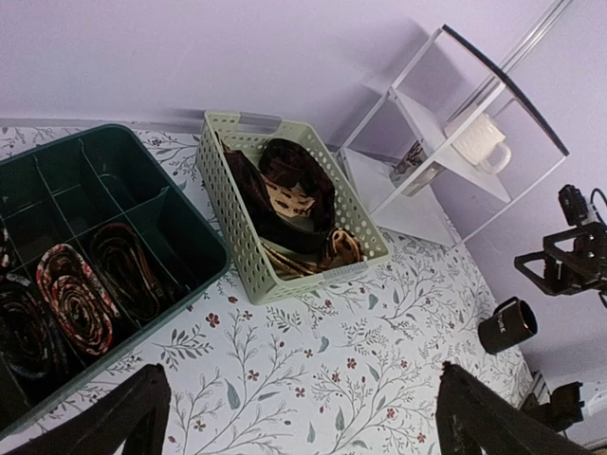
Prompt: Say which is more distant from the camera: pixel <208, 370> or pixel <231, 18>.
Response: Pixel <231, 18>.

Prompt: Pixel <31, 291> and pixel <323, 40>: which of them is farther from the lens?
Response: Pixel <323, 40>.

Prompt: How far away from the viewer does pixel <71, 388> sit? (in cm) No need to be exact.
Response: 18 centimeters.

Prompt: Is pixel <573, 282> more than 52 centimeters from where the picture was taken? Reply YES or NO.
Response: NO.

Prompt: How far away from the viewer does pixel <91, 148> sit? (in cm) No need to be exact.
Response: 33 centimeters.

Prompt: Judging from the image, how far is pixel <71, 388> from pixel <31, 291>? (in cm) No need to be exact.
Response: 9 centimeters.

